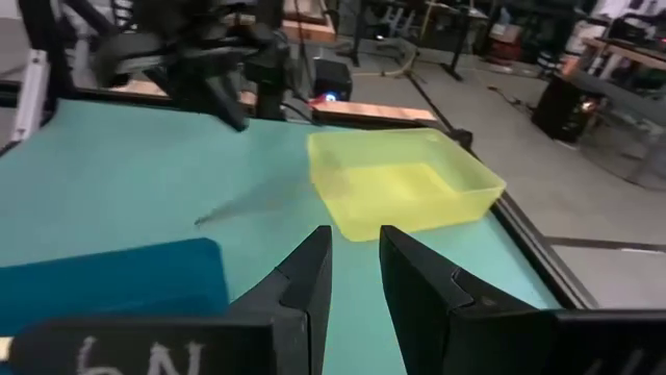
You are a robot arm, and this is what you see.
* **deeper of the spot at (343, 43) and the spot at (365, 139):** The spot at (343, 43)
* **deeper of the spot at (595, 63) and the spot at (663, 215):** The spot at (595, 63)
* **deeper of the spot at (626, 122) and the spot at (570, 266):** The spot at (626, 122)
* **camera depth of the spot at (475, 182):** 0.53 m
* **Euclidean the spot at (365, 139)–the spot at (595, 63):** 3.72 m
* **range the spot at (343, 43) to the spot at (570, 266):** 4.01 m
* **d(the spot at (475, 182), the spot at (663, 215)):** 2.67 m
